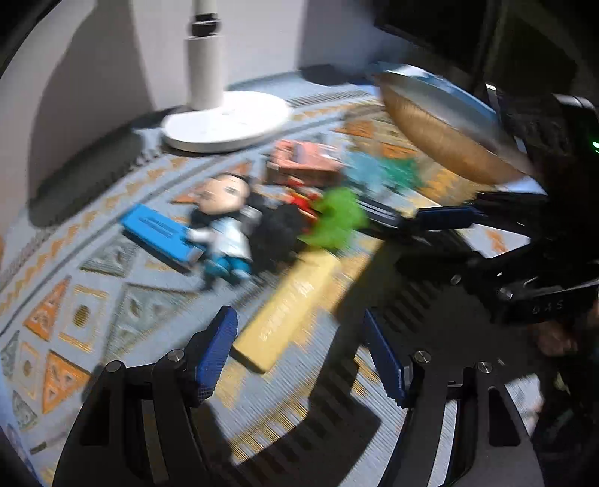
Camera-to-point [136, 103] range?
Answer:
approximately 209 millimetres
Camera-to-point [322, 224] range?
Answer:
approximately 141 millimetres
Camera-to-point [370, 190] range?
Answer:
approximately 195 millimetres
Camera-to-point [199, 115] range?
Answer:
approximately 222 millimetres
